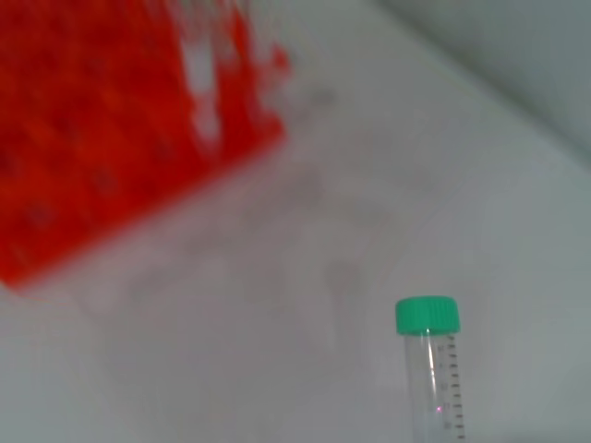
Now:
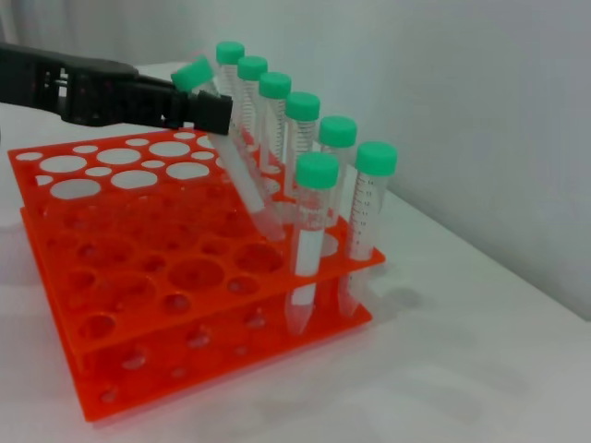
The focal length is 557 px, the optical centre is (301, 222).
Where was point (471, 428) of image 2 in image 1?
[409, 275]
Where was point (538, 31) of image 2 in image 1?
out of view
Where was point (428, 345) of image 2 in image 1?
[371, 199]
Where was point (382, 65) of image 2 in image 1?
out of view
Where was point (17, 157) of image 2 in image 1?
out of view
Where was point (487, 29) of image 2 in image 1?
out of view
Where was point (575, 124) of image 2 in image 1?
out of view
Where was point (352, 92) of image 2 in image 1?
out of view
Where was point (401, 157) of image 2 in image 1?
out of view
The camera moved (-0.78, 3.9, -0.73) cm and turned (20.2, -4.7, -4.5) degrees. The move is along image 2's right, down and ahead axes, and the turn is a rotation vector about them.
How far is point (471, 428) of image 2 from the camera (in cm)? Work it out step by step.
Match in image 1: (409, 275)
Lens distortion: small
Without the rotation = (409, 275) rotated by (-20.2, 4.7, 4.5) degrees = (459, 505)
Disparity in y = 505 − 428 = 77 px
Pixels from centre = 505 − 222 = 283 px
Depth = (focal length × move down − pixels from centre × move ahead) / disparity = (557 × 3.9 − 283 × (-0.73)) / 77 = (2172.3 − (-206.59)) / 77 = 2378.89 / 77 = 30.9 cm
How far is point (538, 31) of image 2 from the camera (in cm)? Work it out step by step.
Match in image 1: out of view, so can't triangulate
Depth ≈ 37.0 cm
